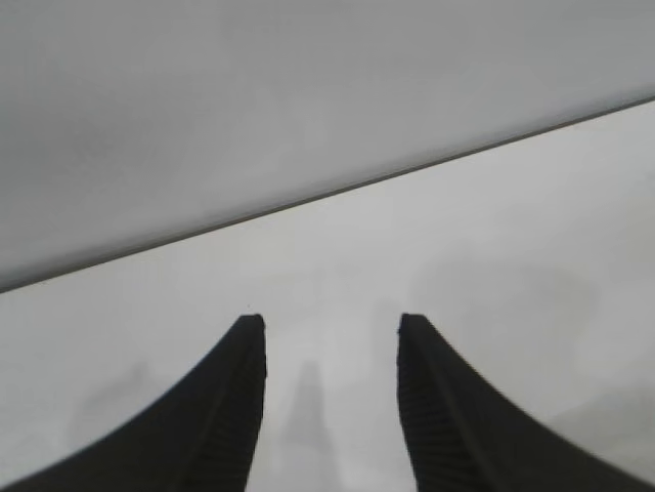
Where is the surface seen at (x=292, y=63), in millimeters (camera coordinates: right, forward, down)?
(-17, 224, -72)

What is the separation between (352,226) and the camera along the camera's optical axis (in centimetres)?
29.3

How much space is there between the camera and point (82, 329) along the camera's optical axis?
9.98 inches

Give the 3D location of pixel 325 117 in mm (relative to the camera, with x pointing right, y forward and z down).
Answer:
(-4, 265, -58)

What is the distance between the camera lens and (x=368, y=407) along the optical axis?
0.251 meters

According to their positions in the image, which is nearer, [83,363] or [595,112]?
[83,363]

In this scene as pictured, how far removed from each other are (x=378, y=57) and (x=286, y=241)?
4.16 inches

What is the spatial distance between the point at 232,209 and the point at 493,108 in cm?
16.5

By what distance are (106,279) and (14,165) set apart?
70 mm

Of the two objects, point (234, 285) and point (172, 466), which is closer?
point (172, 466)

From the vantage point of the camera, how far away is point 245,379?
0.319ft

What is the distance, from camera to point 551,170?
322mm

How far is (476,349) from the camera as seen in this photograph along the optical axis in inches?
10.57

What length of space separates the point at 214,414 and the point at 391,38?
0.641 feet

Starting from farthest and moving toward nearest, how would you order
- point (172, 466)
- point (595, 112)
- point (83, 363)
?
1. point (595, 112)
2. point (83, 363)
3. point (172, 466)

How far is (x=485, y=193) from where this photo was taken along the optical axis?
31.1 cm

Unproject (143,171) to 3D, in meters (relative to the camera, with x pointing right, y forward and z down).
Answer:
(-0.090, 0.252, -0.029)

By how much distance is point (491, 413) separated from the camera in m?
0.079

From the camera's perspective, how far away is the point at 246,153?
26.8cm

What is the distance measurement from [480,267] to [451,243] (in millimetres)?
20

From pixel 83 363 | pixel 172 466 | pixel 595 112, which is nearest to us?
pixel 172 466

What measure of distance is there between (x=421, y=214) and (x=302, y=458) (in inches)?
5.63
